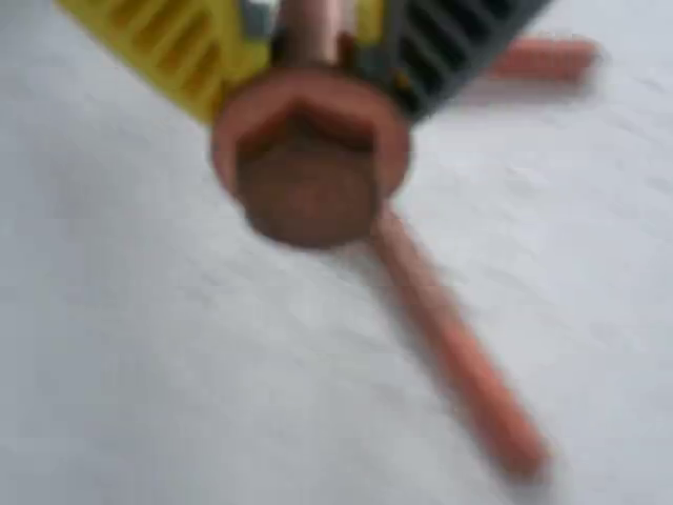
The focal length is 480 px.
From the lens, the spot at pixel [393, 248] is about 19.8 centimetres away.
